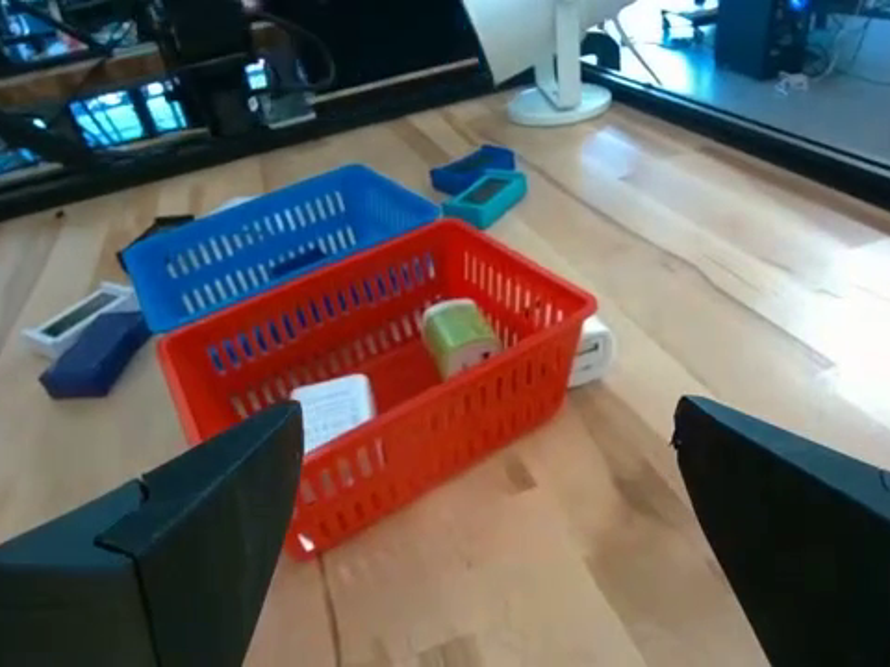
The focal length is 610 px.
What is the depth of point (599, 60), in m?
0.65
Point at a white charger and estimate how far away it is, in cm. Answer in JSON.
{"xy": [594, 349], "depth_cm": 27.3}
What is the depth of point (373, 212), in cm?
38.8
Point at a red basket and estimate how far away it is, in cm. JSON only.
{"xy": [327, 327], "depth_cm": 30.0}
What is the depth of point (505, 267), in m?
0.28
